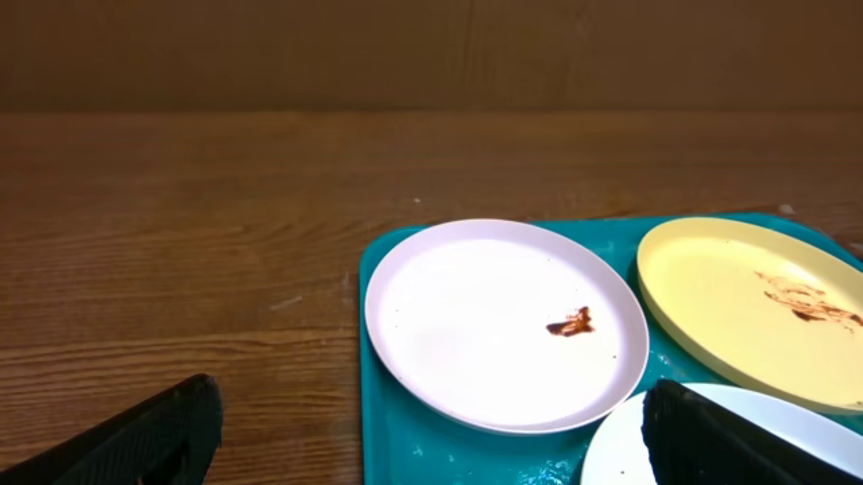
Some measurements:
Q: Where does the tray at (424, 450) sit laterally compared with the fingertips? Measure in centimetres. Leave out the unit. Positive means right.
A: -0.4
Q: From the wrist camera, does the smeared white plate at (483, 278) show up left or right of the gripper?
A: right
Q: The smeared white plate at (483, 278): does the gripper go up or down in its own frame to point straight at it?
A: down
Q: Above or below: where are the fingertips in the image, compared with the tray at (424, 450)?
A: above
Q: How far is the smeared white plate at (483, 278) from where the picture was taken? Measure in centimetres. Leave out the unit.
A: 33.9
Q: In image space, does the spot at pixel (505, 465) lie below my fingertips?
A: yes
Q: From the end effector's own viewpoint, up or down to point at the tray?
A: down
